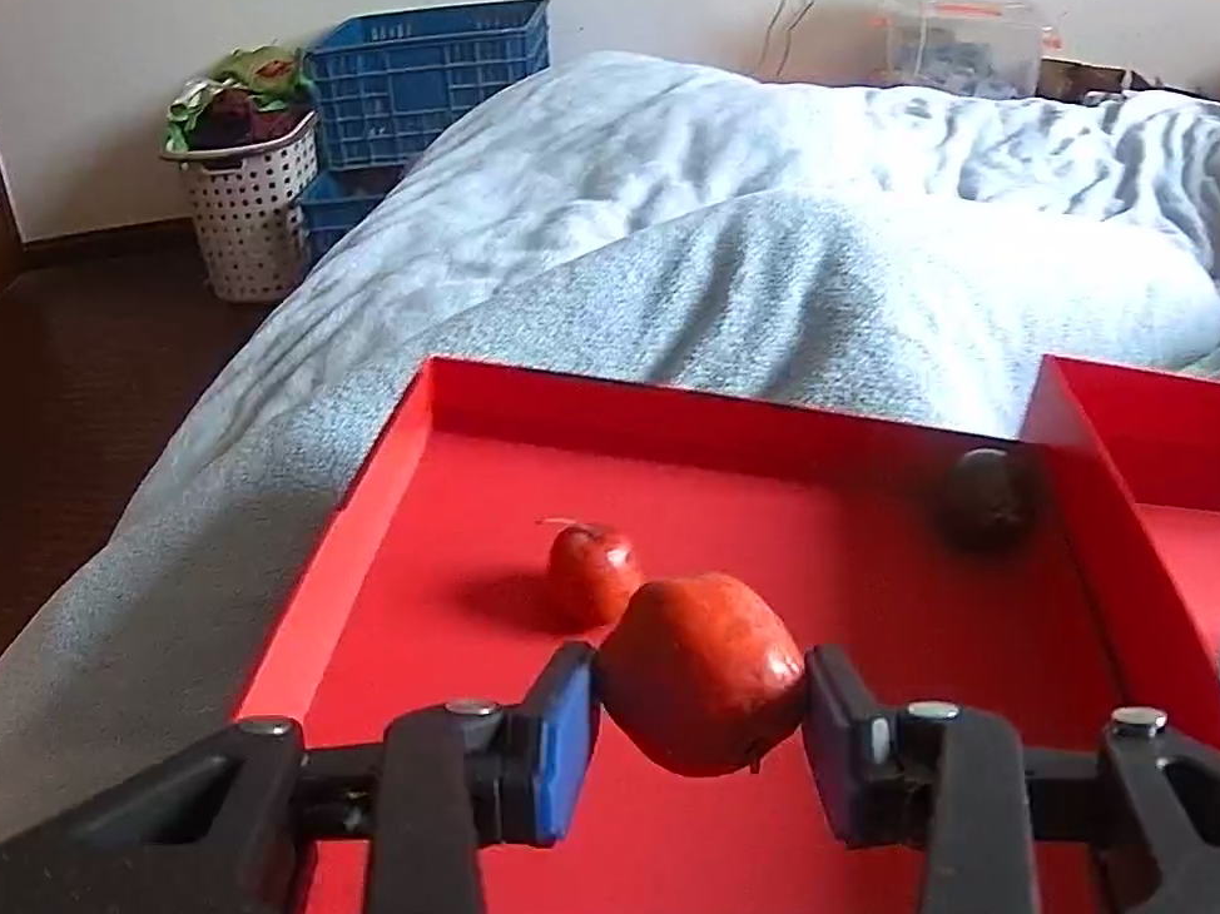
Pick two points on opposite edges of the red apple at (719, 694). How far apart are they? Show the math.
True size ≈ 3.1 cm
Endpoints: (631, 596), (770, 750)
Apparent size = √((770 − 631)² + (750 − 596)²) = 207 px
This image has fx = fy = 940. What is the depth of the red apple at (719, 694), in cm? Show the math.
Distance = focal length × true size / apparent size = 940 × 3.1 / 207 = 14.1 cm
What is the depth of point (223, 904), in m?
0.06
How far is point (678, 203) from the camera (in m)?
0.73
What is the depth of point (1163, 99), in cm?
107.9
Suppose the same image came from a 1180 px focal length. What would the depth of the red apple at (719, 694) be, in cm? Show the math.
Distance = focal length × true size / apparent size = 1180 × 3.1 / 207 = 17.7 cm
